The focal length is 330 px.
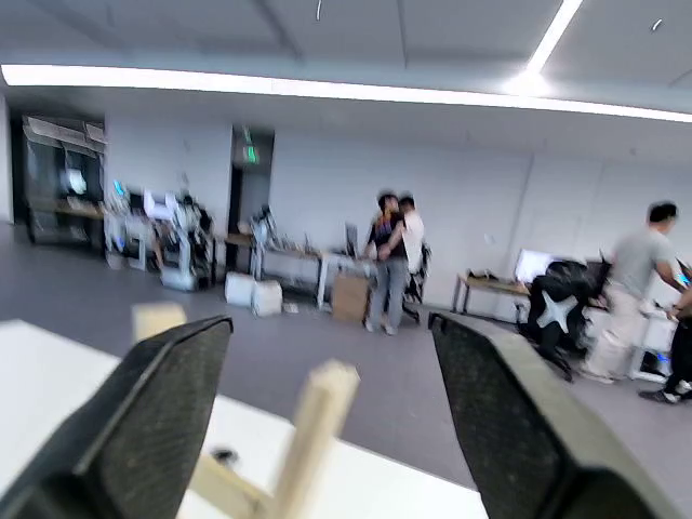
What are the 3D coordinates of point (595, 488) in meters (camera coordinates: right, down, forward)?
(0.038, 0.031, 0.049)

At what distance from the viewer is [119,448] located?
54 millimetres

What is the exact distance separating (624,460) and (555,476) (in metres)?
0.010

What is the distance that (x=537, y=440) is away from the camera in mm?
57

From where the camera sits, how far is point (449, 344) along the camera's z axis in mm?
87

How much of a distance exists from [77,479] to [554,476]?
7.3 centimetres

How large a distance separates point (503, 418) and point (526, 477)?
0.010 metres

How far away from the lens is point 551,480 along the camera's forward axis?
0.176 ft

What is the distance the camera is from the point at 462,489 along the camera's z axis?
0.404 m

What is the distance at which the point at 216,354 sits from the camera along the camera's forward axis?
0.299ft

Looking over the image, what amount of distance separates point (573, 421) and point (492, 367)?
0.016 meters

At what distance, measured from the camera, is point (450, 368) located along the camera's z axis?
0.086 meters

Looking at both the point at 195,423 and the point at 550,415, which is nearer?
the point at 550,415

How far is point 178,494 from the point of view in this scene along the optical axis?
7.1 cm

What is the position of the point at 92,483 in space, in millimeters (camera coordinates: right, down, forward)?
(-37, 30, 48)

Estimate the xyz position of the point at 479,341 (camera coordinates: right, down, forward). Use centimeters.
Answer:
(3.0, 1.3, 7.3)

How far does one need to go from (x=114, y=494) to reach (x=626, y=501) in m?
0.078

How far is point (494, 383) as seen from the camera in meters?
0.067
